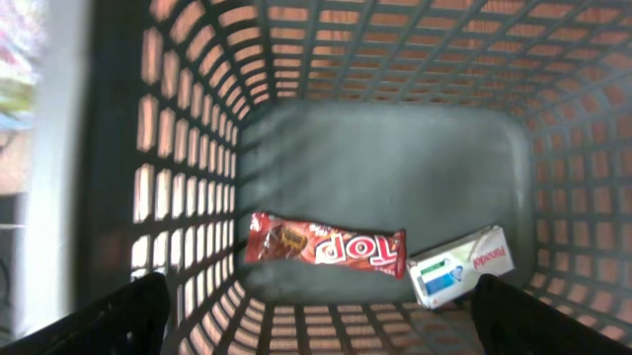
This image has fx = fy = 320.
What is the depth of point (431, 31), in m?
0.24
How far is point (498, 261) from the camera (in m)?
0.36
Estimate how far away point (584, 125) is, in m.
0.33
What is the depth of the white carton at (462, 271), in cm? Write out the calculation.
Actual size ≈ 5.3 cm
Endpoints: (451, 243), (469, 289)
Apparent size = √((469 − 451)² + (289 − 243)²) = 49 px
Depth = focal length × actual size / apparent size = 320 × 5.3 / 49 = 34.6 cm
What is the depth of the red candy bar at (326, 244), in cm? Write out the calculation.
Actual size ≈ 17.3 cm
Endpoints: (249, 236), (404, 253)
Apparent size = √((404 − 249)² + (253 − 236)²) = 156 px
Depth = focal length × actual size / apparent size = 320 × 17.3 / 156 = 35.5 cm
